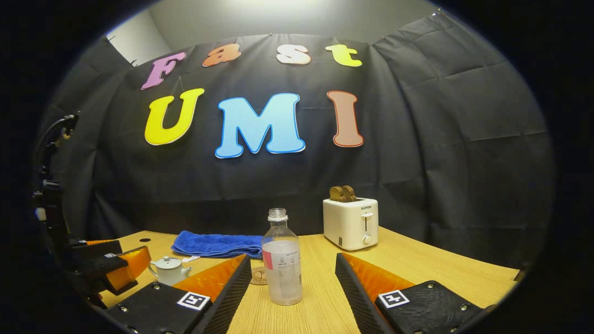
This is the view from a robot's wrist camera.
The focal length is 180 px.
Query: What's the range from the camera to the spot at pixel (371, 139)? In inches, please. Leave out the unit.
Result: 28.2
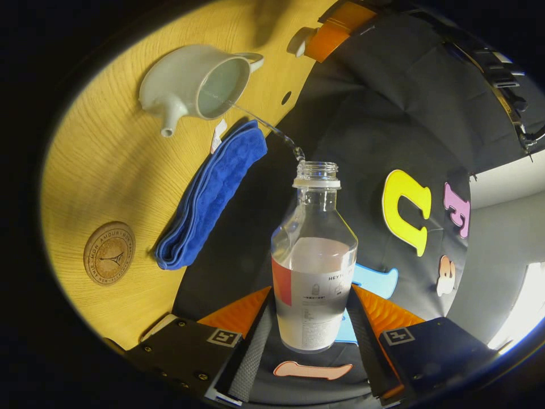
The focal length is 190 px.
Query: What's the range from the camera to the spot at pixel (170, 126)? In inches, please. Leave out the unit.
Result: 3.1
